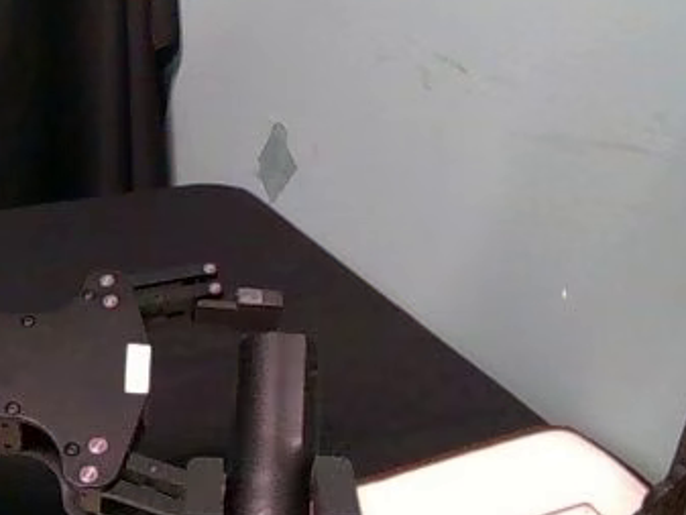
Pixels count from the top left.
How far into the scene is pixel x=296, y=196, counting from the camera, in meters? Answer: roughly 0.72 m
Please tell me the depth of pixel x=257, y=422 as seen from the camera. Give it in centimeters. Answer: roughly 17 cm
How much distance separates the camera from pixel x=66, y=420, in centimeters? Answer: roughly 26 cm
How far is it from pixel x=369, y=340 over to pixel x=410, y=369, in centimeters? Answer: roughly 4 cm
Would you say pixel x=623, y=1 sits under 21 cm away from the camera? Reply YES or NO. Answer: NO
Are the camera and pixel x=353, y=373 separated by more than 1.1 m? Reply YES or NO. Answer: NO
